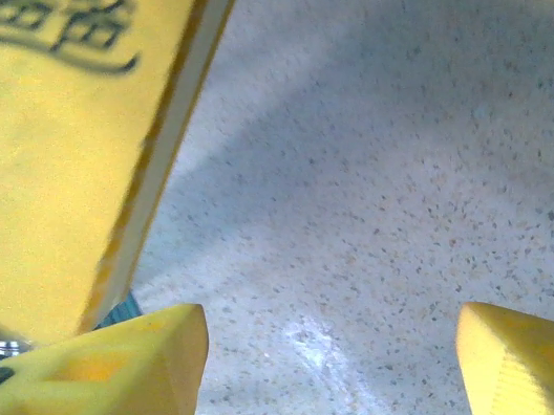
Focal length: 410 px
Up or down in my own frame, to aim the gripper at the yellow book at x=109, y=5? Up.
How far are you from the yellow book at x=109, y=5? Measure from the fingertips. 8.1 centimetres.
